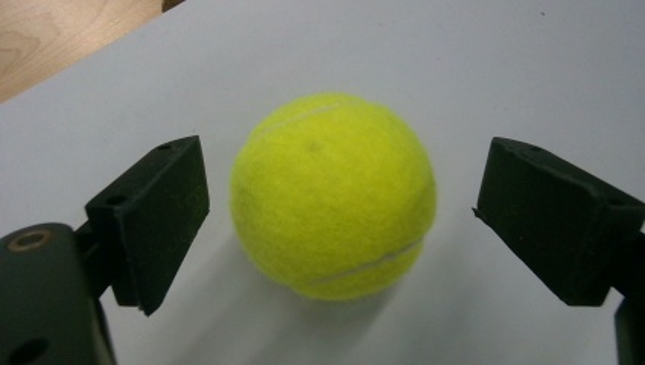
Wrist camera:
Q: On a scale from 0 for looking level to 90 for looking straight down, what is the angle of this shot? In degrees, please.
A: 66
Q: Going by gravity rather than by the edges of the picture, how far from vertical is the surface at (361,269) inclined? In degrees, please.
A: 25
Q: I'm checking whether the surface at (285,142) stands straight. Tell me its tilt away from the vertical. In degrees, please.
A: 63
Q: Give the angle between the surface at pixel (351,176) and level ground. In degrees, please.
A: 14
